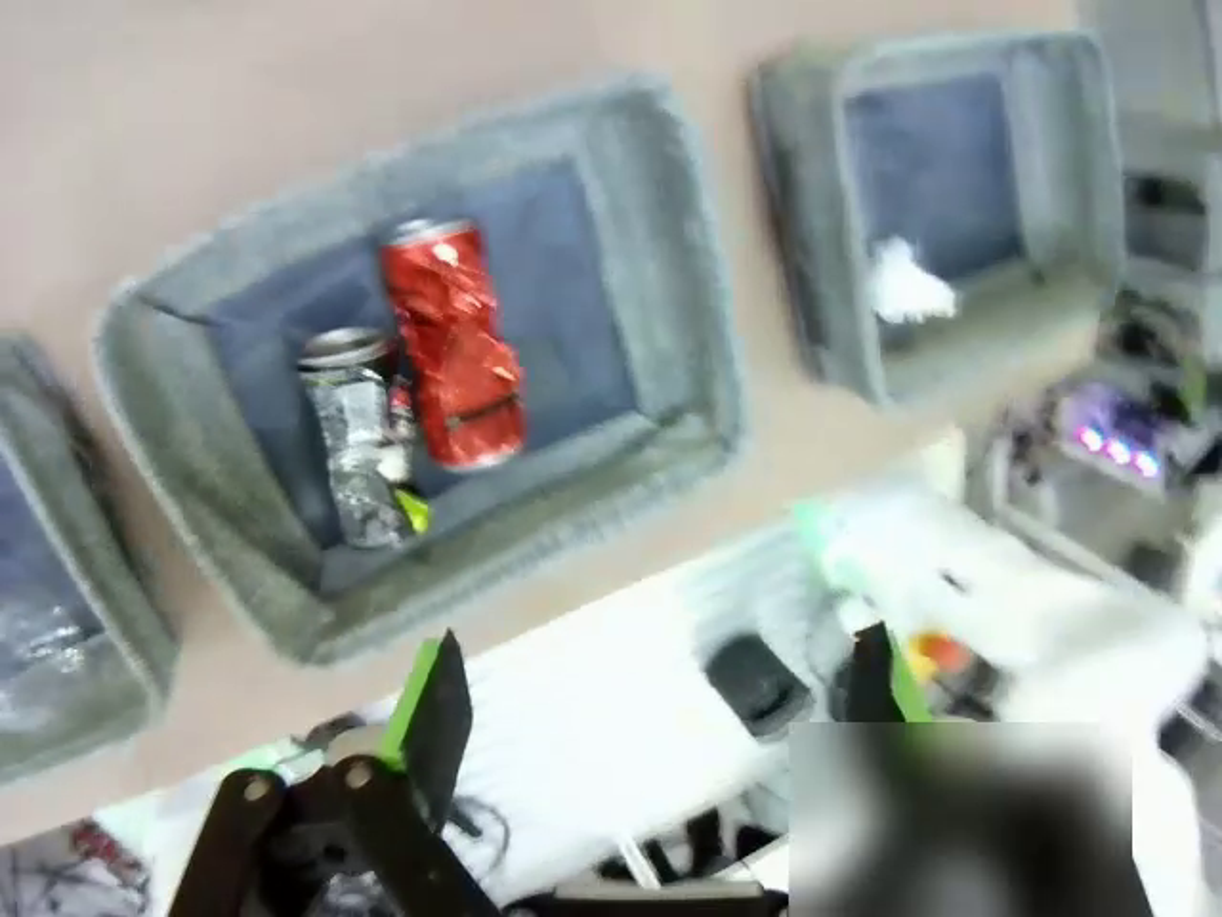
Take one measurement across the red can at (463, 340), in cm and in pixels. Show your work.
Real size ≈ 4.6 cm
Opposite edges: (407, 353), (496, 333)
Size in the image = √((496 − 407)² + (353 − 333)²) = 91 px
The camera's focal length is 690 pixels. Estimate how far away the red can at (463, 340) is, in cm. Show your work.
Depth = focal length × real size ÷ size in the image = 690 × 4.6 ÷ 91 = 34.9 cm
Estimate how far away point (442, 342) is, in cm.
32.4
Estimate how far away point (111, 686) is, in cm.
33.8
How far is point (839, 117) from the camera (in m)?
0.30
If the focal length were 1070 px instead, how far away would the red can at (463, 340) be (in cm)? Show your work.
Depth = focal length × real size ÷ size in the image = 1070 × 4.6 ÷ 91 = 54.1 cm
